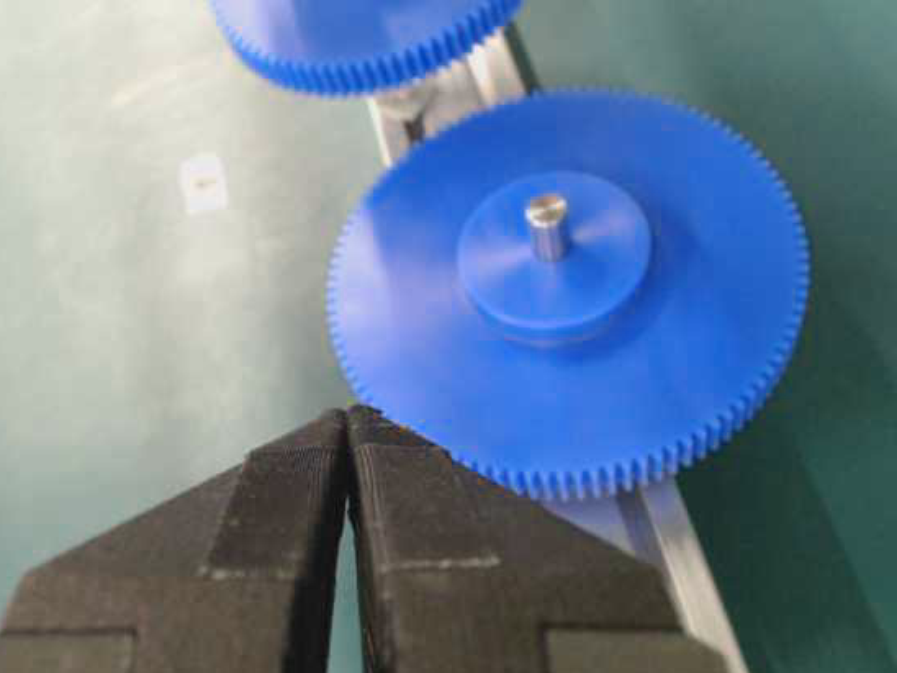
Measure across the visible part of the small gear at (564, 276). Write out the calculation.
Physical size ≈ 14.4 cm
Edge pixels: (391, 170), (765, 399)
Size in the image = √((765 - 391)² + (399 - 170)²) = 439 px
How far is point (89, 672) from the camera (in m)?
0.08
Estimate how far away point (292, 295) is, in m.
0.42
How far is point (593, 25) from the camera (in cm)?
44.3
